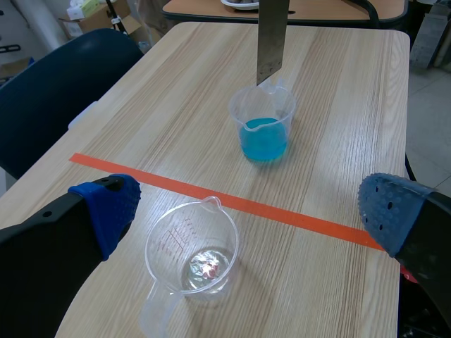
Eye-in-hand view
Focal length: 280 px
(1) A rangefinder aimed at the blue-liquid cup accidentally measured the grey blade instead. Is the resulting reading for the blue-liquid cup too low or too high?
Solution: too low
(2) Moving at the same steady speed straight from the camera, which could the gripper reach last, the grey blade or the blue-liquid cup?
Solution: the blue-liquid cup
